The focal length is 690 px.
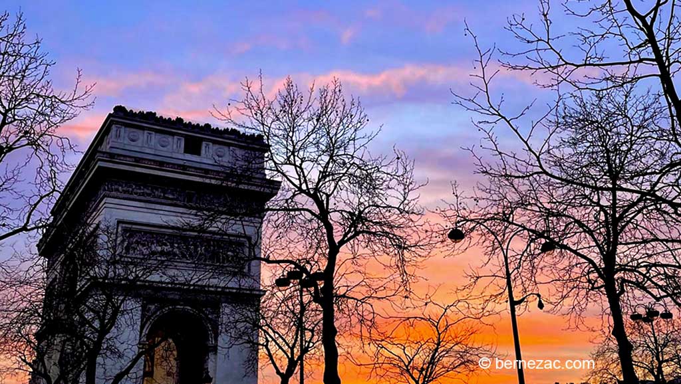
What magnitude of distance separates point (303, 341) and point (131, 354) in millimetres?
10863

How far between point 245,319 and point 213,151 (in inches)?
523

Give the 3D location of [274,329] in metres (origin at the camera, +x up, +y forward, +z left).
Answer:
(-4.94, 25.00, 2.38)

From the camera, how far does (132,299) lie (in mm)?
30594

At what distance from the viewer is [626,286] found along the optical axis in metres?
14.5

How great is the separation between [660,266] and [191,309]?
79.6 feet

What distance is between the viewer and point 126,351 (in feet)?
102

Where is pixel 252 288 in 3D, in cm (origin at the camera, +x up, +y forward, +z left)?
(-460, 3325, 422)

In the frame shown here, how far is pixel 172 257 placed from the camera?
107 ft

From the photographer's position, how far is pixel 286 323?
24922mm

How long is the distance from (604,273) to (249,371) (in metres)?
21.7

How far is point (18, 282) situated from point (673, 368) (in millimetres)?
45775

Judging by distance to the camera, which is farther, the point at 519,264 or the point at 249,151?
the point at 249,151

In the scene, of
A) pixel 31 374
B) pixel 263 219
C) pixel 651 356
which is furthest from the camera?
pixel 651 356

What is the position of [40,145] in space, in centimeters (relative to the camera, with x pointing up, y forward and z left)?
(83, 1246, 539)

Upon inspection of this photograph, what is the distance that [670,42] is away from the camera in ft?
30.3

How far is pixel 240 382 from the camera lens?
1298 inches

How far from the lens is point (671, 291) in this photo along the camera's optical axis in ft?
39.5

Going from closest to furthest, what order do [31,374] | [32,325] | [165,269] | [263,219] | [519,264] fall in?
[519,264] → [263,219] → [32,325] → [31,374] → [165,269]

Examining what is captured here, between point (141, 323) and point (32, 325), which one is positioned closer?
point (32, 325)

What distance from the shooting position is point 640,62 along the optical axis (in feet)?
30.6

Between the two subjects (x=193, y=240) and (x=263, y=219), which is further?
(x=193, y=240)

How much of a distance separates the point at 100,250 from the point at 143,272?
408 centimetres
